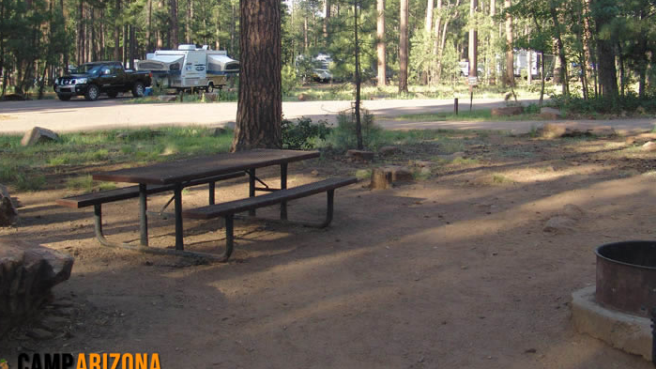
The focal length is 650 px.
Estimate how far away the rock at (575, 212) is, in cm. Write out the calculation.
Endpoints: (563, 208), (584, 215)
Physical size ~ 23.8 cm
Apparent size = sqrt((584 - 563)**2 + (215 - 208)**2) = 22 px
Depth = focal length * physical size / apparent size = 650 * 23.8 / 22 = 703.2 cm
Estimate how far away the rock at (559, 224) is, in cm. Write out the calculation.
Endpoints: (543, 225), (576, 222)
Physical size ~ 31.6 cm
Apparent size = sqrt((576 - 543)**2 + (225 - 222)**2) = 33 px
Depth = focal length * physical size / apparent size = 650 * 31.6 / 33 = 622.4 cm
